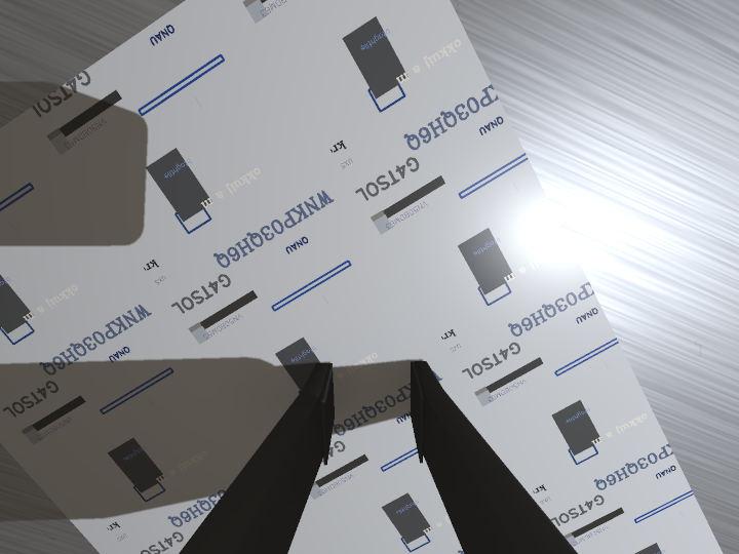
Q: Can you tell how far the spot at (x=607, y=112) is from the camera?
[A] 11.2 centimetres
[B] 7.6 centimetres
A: A
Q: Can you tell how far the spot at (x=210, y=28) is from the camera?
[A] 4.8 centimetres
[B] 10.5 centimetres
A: B
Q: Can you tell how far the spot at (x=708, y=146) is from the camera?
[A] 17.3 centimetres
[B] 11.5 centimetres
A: B
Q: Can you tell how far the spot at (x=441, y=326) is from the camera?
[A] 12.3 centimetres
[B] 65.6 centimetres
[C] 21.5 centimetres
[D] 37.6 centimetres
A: A
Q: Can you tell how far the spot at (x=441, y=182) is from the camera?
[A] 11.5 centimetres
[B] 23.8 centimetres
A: A
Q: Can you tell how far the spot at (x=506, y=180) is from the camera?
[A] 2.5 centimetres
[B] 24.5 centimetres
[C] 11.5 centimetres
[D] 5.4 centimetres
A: C
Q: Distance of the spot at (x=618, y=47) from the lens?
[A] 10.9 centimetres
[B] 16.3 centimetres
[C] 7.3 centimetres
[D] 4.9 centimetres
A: A
